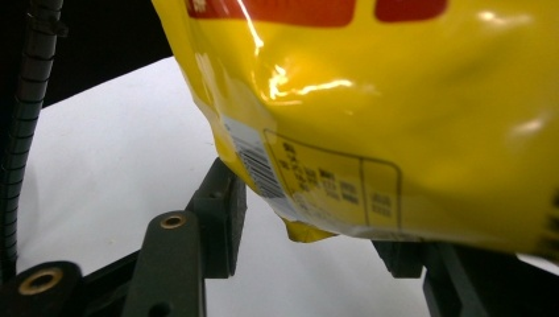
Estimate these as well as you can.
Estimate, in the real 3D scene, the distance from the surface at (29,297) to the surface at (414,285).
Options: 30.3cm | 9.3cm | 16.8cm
16.8cm
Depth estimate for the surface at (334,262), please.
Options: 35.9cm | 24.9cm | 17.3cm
17.3cm
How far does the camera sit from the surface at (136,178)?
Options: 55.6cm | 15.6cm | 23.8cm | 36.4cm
23.8cm
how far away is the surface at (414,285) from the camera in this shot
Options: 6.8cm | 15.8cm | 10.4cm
15.8cm
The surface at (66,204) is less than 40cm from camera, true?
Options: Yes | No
Yes
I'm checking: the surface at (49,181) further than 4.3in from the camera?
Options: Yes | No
Yes
